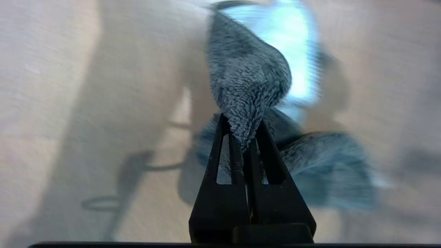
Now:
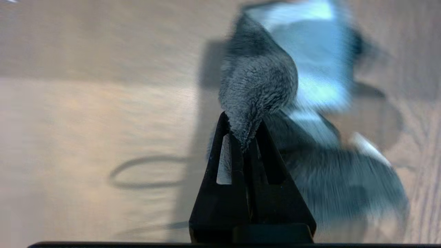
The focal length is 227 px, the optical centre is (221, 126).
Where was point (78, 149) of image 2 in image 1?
out of view
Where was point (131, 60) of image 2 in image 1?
out of view
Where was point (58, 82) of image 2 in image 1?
out of view
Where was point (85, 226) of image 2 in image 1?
out of view
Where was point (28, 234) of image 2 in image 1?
out of view
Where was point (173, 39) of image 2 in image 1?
out of view
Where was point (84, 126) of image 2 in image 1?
out of view
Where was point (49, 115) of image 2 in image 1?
out of view
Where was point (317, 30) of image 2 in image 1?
out of view
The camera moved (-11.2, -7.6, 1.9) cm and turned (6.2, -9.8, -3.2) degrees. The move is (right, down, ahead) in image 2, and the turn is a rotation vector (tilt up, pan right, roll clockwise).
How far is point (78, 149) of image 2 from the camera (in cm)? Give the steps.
Match in image 1: out of view, so can't triangulate
Depth by eye ≈ 25.1 cm
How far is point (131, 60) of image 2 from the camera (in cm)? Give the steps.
Match in image 1: out of view, so can't triangulate
Depth by eye ≈ 21.3 cm
